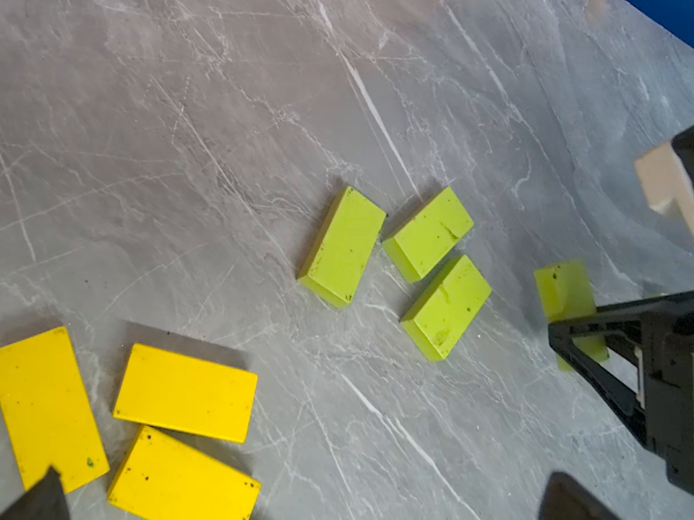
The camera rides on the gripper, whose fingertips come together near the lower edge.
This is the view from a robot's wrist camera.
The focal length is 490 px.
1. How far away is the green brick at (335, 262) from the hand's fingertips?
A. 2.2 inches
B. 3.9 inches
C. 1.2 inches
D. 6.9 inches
D.
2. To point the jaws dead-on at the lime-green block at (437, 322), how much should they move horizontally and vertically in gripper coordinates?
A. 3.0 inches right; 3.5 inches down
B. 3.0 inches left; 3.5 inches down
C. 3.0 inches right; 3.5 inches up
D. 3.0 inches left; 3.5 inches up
A.
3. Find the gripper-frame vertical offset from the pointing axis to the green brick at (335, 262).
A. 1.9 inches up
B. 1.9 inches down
B.
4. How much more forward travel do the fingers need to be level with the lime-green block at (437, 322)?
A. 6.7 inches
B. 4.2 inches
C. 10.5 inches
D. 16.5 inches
A.
